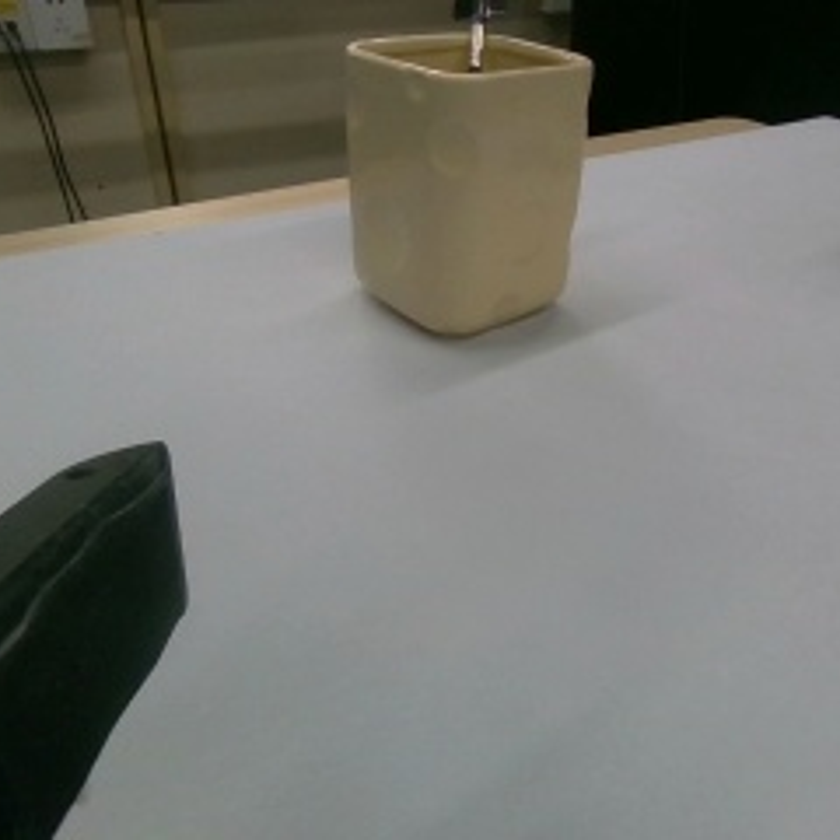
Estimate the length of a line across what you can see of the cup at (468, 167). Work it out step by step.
Physical size ≈ 9.7 cm
Edges: (351, 171), (582, 164)
Size in the image = sqrt((582 - 351)^2 + (171 - 164)^2) = 231 px
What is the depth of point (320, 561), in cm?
22.3
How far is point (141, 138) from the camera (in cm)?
136.6
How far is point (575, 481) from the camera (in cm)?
25.8
